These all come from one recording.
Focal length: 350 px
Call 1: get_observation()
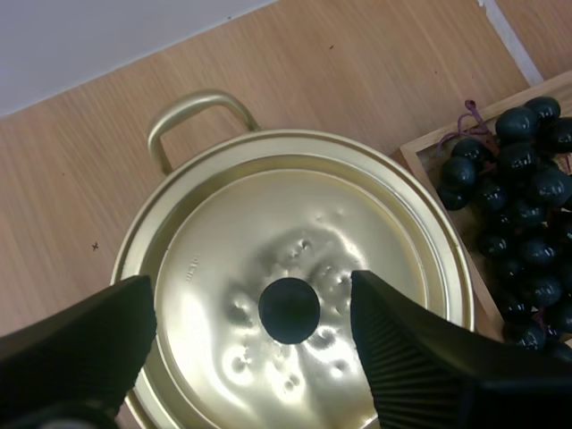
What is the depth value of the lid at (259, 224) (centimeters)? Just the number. 16.6
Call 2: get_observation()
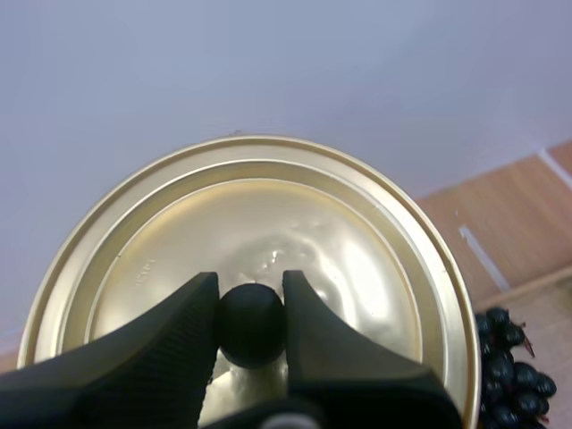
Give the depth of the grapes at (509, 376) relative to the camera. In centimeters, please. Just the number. 28.8
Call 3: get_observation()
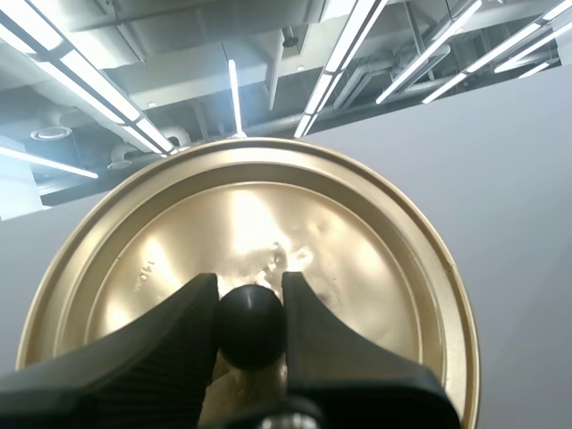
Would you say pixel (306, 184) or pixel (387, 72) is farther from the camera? pixel (387, 72)
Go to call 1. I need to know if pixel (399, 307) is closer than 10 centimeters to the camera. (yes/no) Yes.
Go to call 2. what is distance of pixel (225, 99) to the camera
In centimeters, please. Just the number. 23.0
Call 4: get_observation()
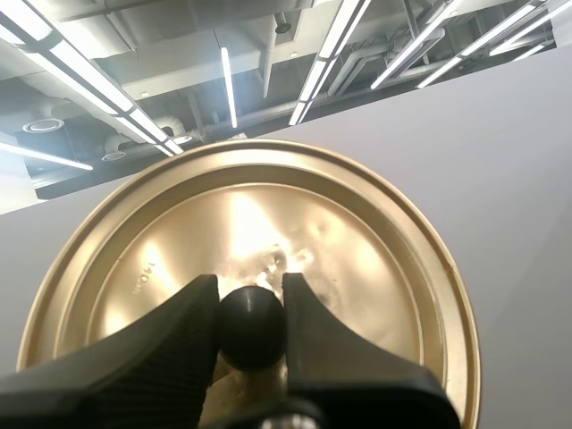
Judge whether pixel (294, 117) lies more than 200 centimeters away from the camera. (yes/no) Yes.
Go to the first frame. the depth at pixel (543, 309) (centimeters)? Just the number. 20.4
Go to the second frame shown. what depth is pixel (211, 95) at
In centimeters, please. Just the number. 22.3
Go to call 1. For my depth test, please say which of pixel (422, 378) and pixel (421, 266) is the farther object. pixel (421, 266)
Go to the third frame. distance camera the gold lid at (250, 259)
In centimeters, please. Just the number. 15.2
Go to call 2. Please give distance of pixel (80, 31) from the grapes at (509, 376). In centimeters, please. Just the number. 38.3
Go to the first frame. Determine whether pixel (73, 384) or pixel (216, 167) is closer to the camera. pixel (73, 384)
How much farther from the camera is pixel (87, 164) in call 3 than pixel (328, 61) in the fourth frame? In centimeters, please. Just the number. 51.3
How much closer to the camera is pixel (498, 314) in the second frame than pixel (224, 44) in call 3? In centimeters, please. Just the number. 253.6
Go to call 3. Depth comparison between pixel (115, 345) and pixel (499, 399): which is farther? pixel (499, 399)
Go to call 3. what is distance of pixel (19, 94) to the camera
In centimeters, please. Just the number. 274.1
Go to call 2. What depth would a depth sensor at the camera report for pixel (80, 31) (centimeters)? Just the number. 16.7
